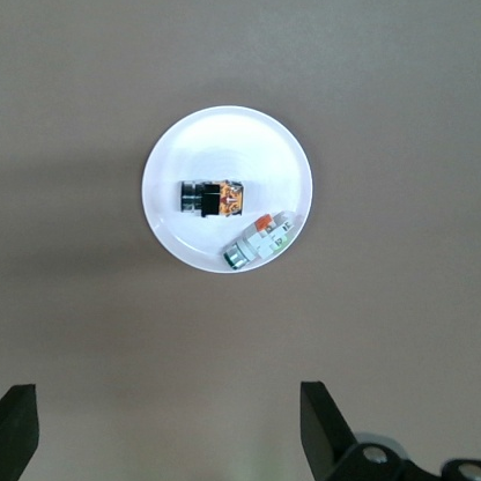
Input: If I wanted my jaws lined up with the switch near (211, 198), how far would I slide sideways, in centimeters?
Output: right by 2.7
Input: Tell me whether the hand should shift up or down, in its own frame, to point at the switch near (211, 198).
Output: up
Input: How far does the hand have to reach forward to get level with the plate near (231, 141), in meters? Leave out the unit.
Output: 0.337
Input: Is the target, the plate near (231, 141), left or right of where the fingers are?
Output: right
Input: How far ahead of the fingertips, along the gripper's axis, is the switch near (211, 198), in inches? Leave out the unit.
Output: 12.6
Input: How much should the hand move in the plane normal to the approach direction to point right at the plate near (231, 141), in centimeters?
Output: right by 5.0, up by 11.6
